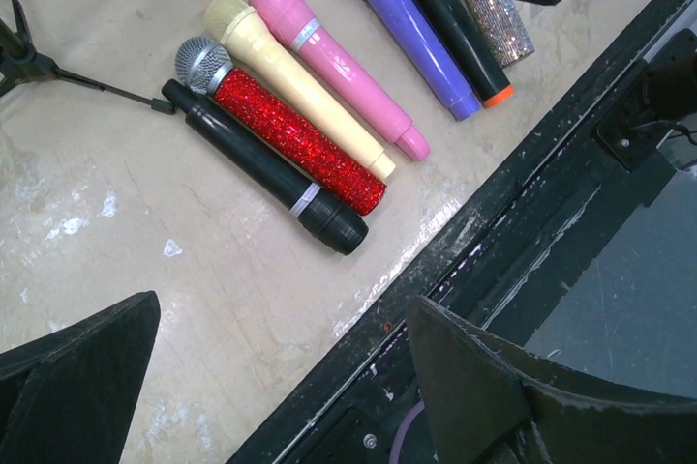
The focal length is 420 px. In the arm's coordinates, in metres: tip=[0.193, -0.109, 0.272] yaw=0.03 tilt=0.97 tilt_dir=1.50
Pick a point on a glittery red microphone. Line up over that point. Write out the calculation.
Glittery red microphone: at (210, 74)
Going straight down, the gripper lands at: (254, 292)
Offset right in the image ≈ -0.045 m
Offset up in the image ≈ 0.193 m
Image right, in the arm's axes = (cos(yaw), sin(yaw)) = (cos(0.03), sin(0.03)) = (1.000, 0.030)
Image up, in the arm's axes = (-sin(yaw), cos(yaw)) = (-0.030, 1.000)
Move = offset right * image right + offset up * image up = -0.045 * (1.000, 0.030) + 0.193 * (-0.030, 1.000) = (-0.051, 0.192) m
Target = tip + move = (0.193, -0.109) + (-0.051, 0.192) = (0.142, 0.083) m
Distance to move = sqrt((-0.051)^2 + 0.192^2) = 0.199 m
Lined up to begin with (within 0.02 m)? 0.199 >= 0.02, so no
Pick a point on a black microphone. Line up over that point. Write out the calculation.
Black microphone: at (329, 219)
Going straight down, the gripper lands at: (254, 292)
Offset right in the image ≈ 0.065 m
Offset up in the image ≈ 0.067 m
Image right, in the arm's axes = (cos(yaw), sin(yaw)) = (cos(0.03), sin(0.03)) = (1.000, 0.030)
Image up, in the arm's axes = (-sin(yaw), cos(yaw)) = (-0.030, 1.000)
Move = offset right * image right + offset up * image up = 0.065 * (1.000, 0.030) + 0.067 * (-0.030, 1.000) = (0.063, 0.069) m
Target = tip + move = (0.193, -0.109) + (0.063, 0.069) = (0.256, -0.040) m
Distance to move = sqrt(0.063^2 + 0.069^2) = 0.093 m
Lined up to begin with (within 0.02 m)? 0.093 >= 0.02, so no
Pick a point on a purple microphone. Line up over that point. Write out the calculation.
Purple microphone: at (424, 52)
Going straight down, the gripper lands at: (254, 292)
Offset right in the image ≈ 0.167 m
Offset up in the image ≈ 0.246 m
Image right, in the arm's axes = (cos(yaw), sin(yaw)) = (cos(0.03), sin(0.03)) = (1.000, 0.030)
Image up, in the arm's axes = (-sin(yaw), cos(yaw)) = (-0.030, 1.000)
Move = offset right * image right + offset up * image up = 0.167 * (1.000, 0.030) + 0.246 * (-0.030, 1.000) = (0.160, 0.251) m
Target = tip + move = (0.193, -0.109) + (0.160, 0.251) = (0.353, 0.142) m
Distance to move = sqrt(0.160^2 + 0.251^2) = 0.298 m
Lined up to begin with (within 0.02 m)? 0.298 >= 0.02, so no
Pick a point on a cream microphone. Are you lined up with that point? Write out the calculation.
Cream microphone: at (235, 26)
Going straight down, the gripper lands at: (254, 292)
Offset right in the image ≈ -0.025 m
Offset up in the image ≈ 0.242 m
Image right, in the arm's axes = (cos(yaw), sin(yaw)) = (cos(0.03), sin(0.03)) = (1.000, 0.030)
Image up, in the arm's axes = (-sin(yaw), cos(yaw)) = (-0.030, 1.000)
Move = offset right * image right + offset up * image up = -0.025 * (1.000, 0.030) + 0.242 * (-0.030, 1.000) = (-0.032, 0.241) m
Target = tip + move = (0.193, -0.109) + (-0.032, 0.241) = (0.161, 0.132) m
Distance to move = sqrt((-0.032)^2 + 0.241^2) = 0.243 m
Lined up (within 0.02 m)? 0.243 >= 0.02, so no
